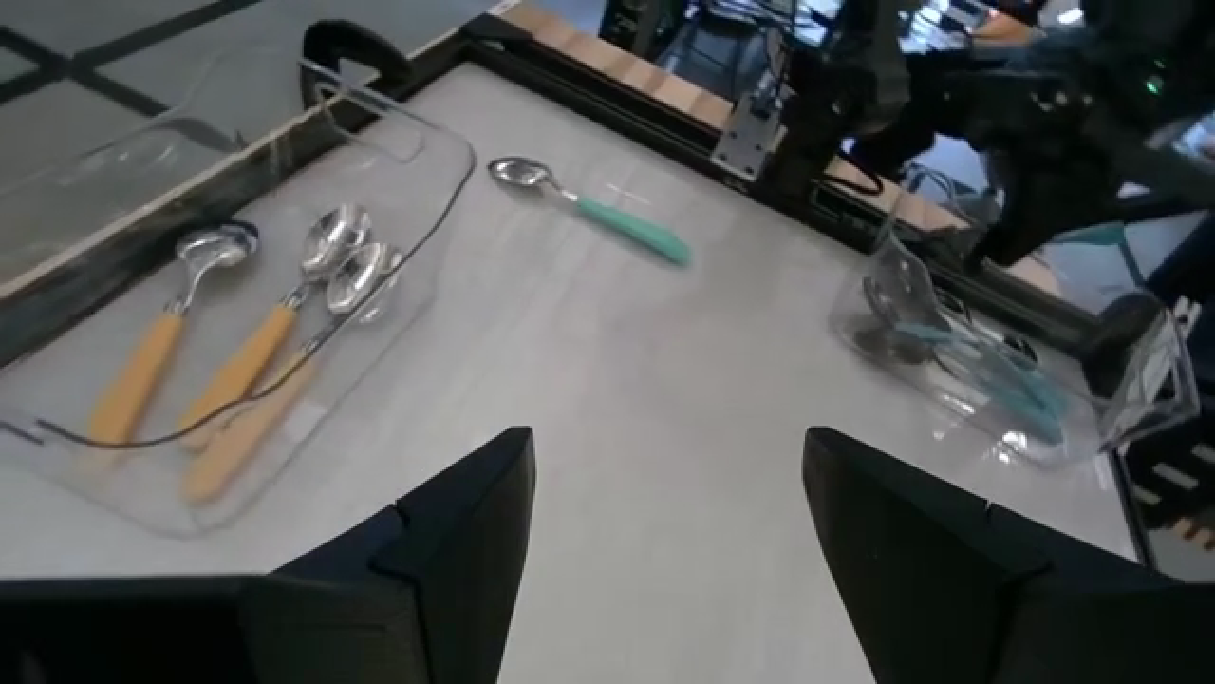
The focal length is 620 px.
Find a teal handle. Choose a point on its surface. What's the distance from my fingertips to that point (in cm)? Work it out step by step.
Where the fingertips would meet: pixel (670, 454), depth ≈ 11.0 cm
Teal handle: pixel (642, 230), depth ≈ 55.2 cm
Ahead = object depth − fingertip depth = 55.2 − 11.0 = 44.2 cm
Right of the fingertips ≈ 1.6 cm
Down from the fingertips ≈ -12.4 cm
Straight-line distance = √(ahead² + right² + down²) = √(44.2² + 1.6² + (-12.4)²) = 45.9 cm
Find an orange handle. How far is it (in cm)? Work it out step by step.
Pixel: (221, 462)
Edge pixels: (187, 501), (307, 359)
Size in pixels = √((307 − 187)² + (501 − 359)²) = 186 px
Actual size ≈ 10.0 cm
Distance = focal length × actual size / size in pixels = 620 × 10.0 / 186 = 33.3 cm
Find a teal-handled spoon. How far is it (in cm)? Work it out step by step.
Pixel: (521, 171)
Edge pixels: (494, 160), (690, 252)
Size in pixels = √((690 − 494)² + (252 − 160)²) = 217 px
Actual size ≈ 19.6 cm
Distance = focal length × actual size / size in pixels = 620 × 19.6 / 217 = 56.0 cm
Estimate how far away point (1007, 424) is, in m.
0.542
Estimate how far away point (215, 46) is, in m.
1.751
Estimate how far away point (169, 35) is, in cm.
172.2
